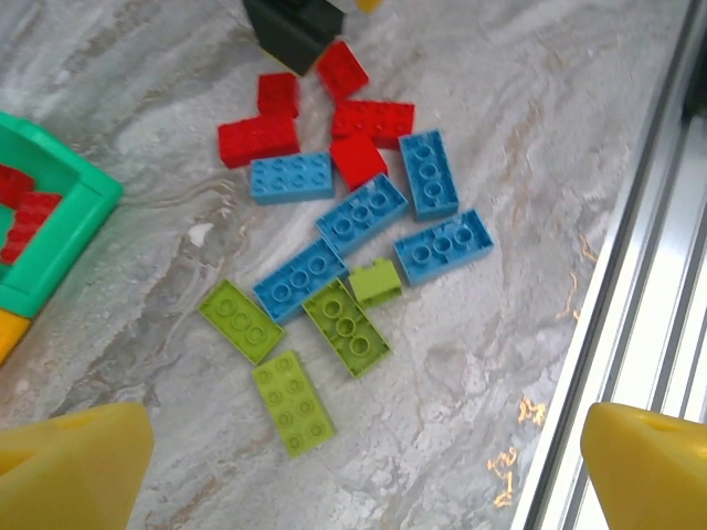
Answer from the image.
In a Ken Burns effect going from the aluminium rail located at 652,287 to the lime brick located at 293,401, does the view drift right or left? left
If a finger tracing straight across the picture must touch the aluminium rail located at 652,287 before the lime brick located at 293,401, does it start from the right or left? right
